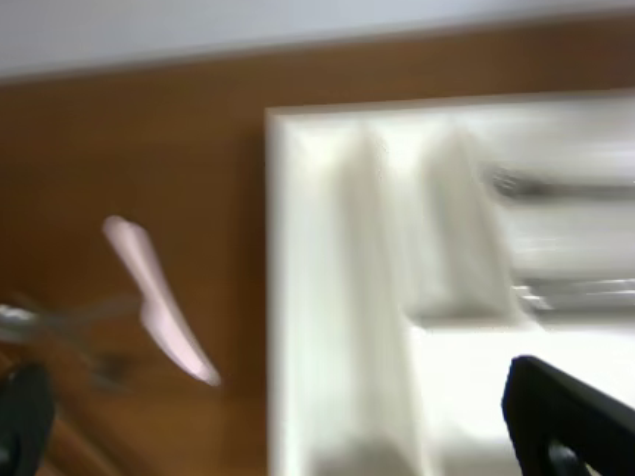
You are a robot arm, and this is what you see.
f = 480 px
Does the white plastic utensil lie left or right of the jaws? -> left
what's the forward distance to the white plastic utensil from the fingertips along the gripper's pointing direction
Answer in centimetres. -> ~24.6 centimetres
